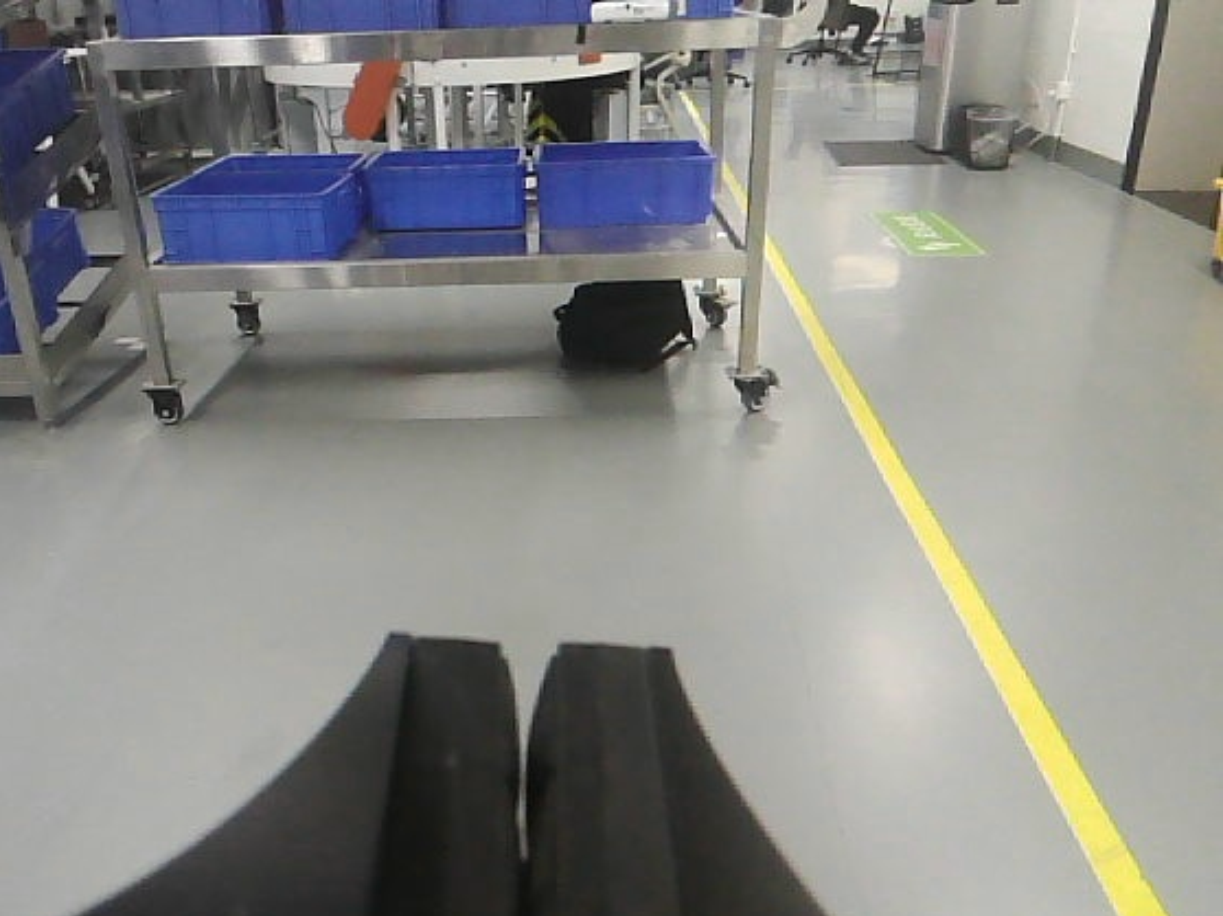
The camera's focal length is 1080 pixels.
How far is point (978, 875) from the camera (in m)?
1.28
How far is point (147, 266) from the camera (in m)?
2.53
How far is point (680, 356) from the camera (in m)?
2.92
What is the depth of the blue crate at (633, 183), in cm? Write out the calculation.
Real span: about 43.6 cm
Edge pixels: (540, 186), (713, 181)
Span in the image = sqrt((713 - 540)^2 + (186 - 181)^2) = 173 px
Depth = focal length * real span / span in the image = 1080 * 43.6 / 173 = 272.2 cm
